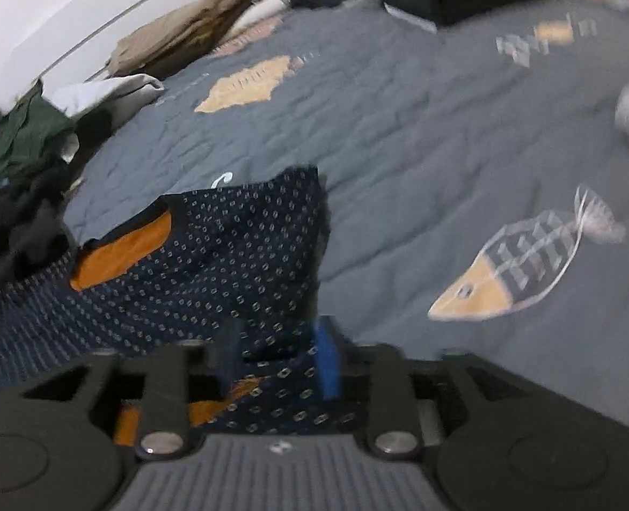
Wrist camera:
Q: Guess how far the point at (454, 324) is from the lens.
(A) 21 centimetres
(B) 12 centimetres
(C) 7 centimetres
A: A
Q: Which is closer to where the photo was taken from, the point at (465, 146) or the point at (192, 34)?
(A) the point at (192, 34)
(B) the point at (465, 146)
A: B
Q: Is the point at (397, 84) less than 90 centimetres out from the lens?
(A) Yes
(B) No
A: A
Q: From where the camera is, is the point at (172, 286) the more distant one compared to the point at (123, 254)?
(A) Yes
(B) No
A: B
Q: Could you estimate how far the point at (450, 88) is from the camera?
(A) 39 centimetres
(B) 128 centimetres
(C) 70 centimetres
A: A
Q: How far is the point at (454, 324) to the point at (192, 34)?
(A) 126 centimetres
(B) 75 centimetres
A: A
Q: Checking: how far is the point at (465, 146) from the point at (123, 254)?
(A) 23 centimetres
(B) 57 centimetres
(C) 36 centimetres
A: C
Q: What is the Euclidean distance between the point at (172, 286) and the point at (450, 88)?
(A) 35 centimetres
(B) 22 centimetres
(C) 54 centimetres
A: A
